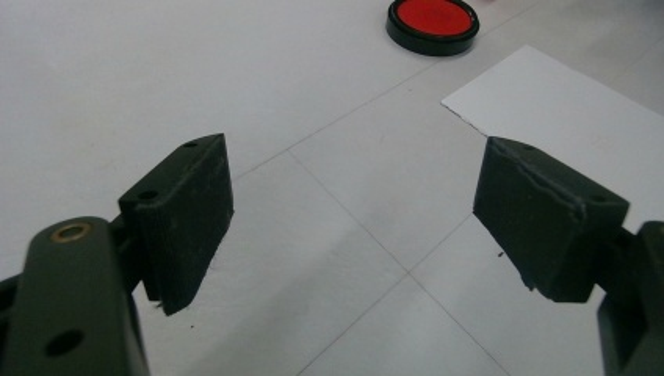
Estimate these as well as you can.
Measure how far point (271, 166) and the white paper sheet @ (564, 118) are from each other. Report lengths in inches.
approximately 7.4 in
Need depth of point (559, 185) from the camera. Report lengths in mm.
approximately 76 mm
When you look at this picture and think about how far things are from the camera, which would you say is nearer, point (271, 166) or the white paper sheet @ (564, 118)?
point (271, 166)
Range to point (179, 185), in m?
approximately 0.078 m
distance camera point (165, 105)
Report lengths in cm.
approximately 20.4 cm
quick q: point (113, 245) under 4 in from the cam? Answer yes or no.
yes
